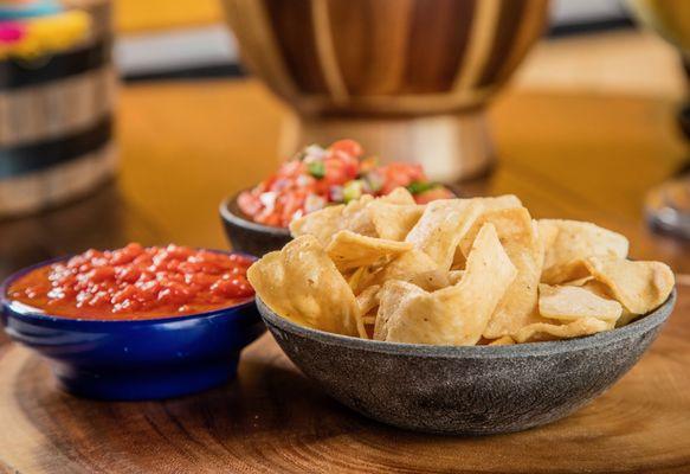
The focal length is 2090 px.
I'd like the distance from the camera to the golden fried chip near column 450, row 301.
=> approximately 85.2 centimetres
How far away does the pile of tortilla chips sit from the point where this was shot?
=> approximately 89.2 centimetres
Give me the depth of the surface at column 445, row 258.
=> approximately 90.4 centimetres
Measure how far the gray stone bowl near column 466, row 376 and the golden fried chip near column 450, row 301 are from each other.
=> approximately 3.5 centimetres
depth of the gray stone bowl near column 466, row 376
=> approximately 86.5 centimetres
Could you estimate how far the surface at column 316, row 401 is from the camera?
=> approximately 95.3 centimetres
